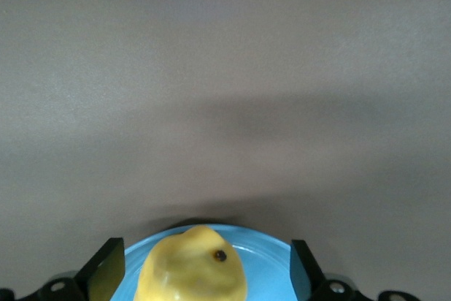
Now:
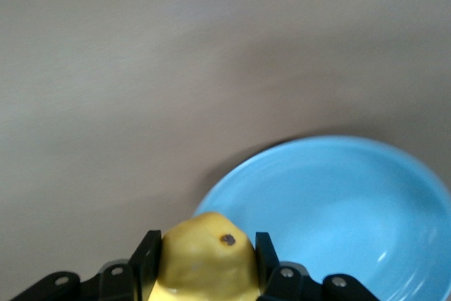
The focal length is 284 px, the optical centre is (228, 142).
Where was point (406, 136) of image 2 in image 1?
[311, 231]
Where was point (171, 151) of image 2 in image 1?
[74, 218]
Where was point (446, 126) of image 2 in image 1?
[348, 225]
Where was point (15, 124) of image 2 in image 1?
out of view
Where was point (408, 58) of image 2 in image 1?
[314, 157]
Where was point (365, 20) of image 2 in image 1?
[277, 118]
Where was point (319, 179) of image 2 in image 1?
hidden
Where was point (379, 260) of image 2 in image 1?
out of view
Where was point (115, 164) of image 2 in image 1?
[10, 224]
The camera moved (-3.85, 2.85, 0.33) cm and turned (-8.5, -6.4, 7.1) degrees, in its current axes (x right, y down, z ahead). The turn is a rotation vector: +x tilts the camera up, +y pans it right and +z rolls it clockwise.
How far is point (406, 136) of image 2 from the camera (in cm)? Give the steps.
In image 1: (311, 231)
Lens distortion: small
Without the rotation = (311, 231) rotated by (8.5, 6.4, -7.1) degrees = (351, 176)
Disparity in x = 351 − 406 = -55 px
Pixels from centre = 351 − 228 = 123 px
Depth = (focal length × move right − pixels from centre × move ahead) ÷ disparity = (284 × (-3.85) − 123 × 0.33) ÷ (-55) = (-1093.4 − 40.59) ÷ (-55) = -1133.99 ÷ (-55) = 20.6 cm
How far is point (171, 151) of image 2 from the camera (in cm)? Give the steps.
In image 1: (74, 218)
Lens distortion: small
Without the rotation = (74, 218) rotated by (8.5, 6.4, -7.1) degrees = (124, 187)
Disparity in x = 124 − 171 = -47 px
Pixels from centre = 124 − 228 = -104 px
Depth = (focal length × move right − pixels from centre × move ahead) ÷ disparity = (284 × (-3.85) − (-104) × 0.33) ÷ (-47) = (-1093.4 − (-34.32)) ÷ (-47) = -1059.08 ÷ (-47) = 22.5 cm
